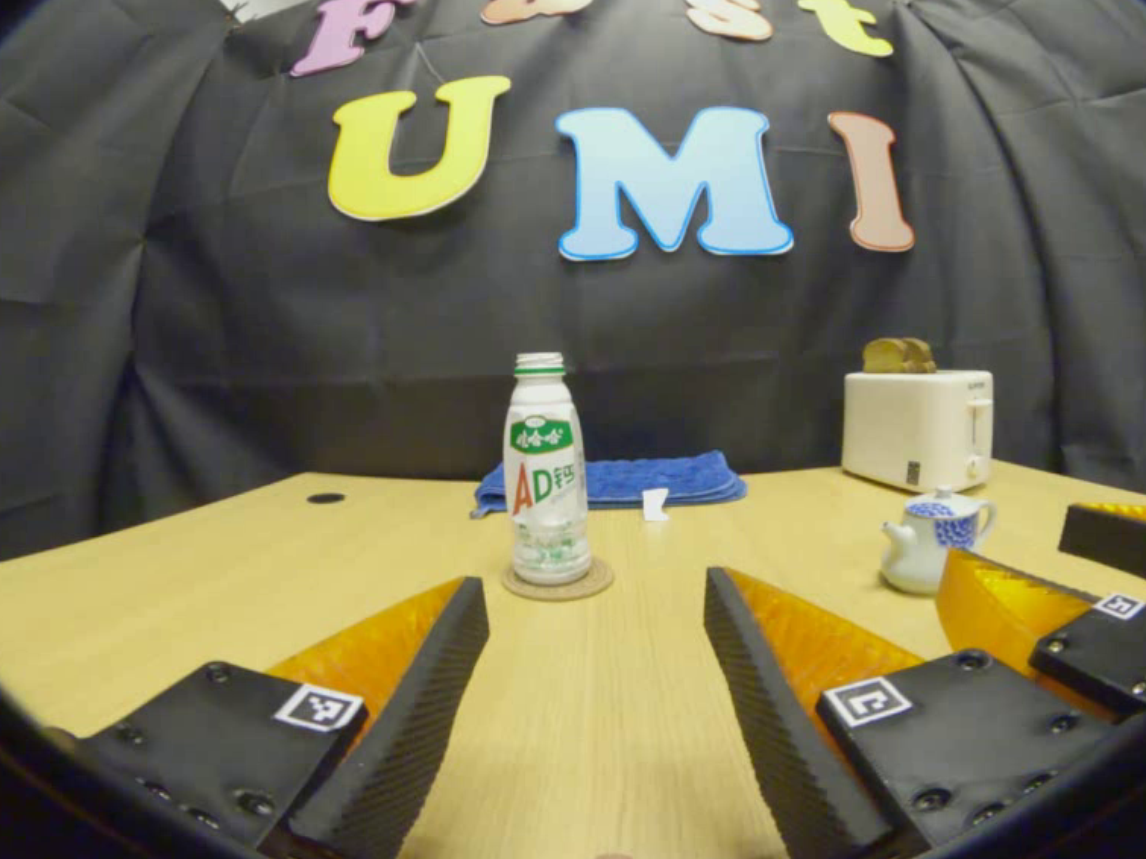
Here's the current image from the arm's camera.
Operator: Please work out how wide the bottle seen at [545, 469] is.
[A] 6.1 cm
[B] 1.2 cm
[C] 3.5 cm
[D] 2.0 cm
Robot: A
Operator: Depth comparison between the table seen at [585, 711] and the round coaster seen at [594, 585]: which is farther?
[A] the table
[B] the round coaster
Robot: B
